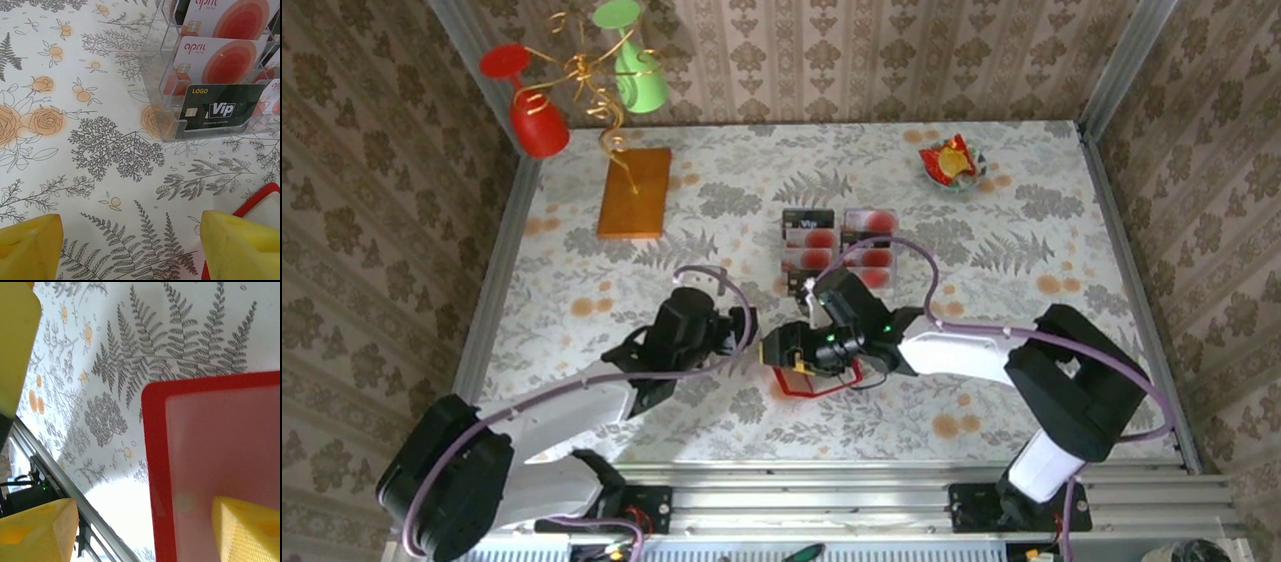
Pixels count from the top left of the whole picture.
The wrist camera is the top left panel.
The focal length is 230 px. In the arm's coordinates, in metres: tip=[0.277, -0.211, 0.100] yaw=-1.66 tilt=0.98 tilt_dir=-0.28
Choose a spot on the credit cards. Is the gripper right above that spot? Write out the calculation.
Credit cards: pixel (218, 58)
Spot straight below the gripper: (100, 241)
Offset right in the picture ≈ 0.087 m
Offset up in the picture ≈ 0.140 m
Picture right, in the arm's axes = (cos(yaw), sin(yaw)) = (cos(-1.66), sin(-1.66)) = (-0.089, -0.996)
Picture up, in the arm's axes = (-sin(yaw), cos(yaw)) = (0.996, -0.089)
Move = offset right * picture right + offset up * picture up = 0.087 * (-0.089, -0.996) + 0.140 * (0.996, -0.089) = (0.132, -0.099) m
Goal = tip + move = (0.277, -0.211) + (0.132, -0.099) = (0.409, -0.310) m
Distance to move = sqrt(0.132^2 + (-0.099)^2) = 0.165 m
Lined up (within 0.02 m)? 0.165 >= 0.02, so no
